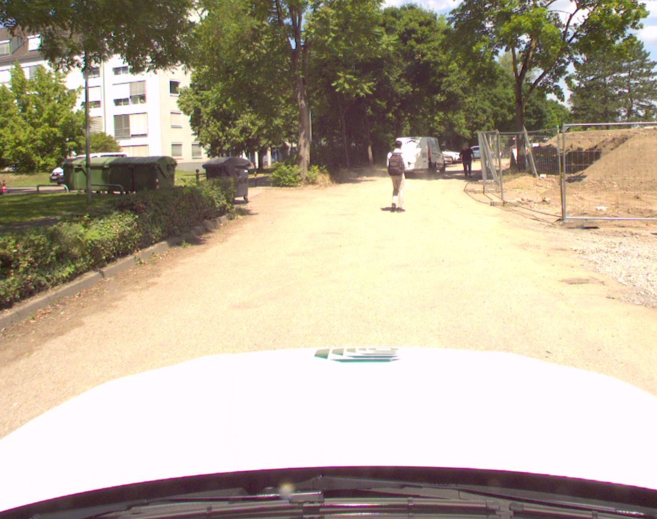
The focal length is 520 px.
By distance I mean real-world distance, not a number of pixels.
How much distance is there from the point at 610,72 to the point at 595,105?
16.8 ft

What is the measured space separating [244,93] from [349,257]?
14.8m

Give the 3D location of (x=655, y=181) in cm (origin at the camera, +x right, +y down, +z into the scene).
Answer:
(1126, -257, 1711)

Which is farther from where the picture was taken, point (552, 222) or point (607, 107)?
point (607, 107)

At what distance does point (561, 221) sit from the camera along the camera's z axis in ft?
32.8

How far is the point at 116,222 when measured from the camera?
7106mm

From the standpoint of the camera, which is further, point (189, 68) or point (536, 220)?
point (189, 68)

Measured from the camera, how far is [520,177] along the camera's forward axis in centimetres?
1939

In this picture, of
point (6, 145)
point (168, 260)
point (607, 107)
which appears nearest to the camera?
point (168, 260)

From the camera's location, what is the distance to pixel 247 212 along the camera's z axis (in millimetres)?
13313

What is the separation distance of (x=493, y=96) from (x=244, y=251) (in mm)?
64453

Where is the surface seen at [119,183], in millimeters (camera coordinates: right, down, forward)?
(-7299, -2646, 18381)

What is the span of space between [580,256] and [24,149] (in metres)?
37.9

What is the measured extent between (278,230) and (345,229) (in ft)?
4.35

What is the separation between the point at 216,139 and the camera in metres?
35.6

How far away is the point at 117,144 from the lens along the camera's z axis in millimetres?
48003

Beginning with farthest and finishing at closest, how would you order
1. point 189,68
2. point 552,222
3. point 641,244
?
point 189,68
point 552,222
point 641,244

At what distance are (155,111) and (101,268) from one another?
152ft

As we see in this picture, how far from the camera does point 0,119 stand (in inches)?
1429

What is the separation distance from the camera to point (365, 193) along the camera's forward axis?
18429 mm

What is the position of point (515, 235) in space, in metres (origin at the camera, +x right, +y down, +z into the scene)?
(3.41, -0.44, 9.34)

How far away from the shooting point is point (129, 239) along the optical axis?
24.1 feet

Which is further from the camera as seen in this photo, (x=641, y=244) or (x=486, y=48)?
(x=486, y=48)
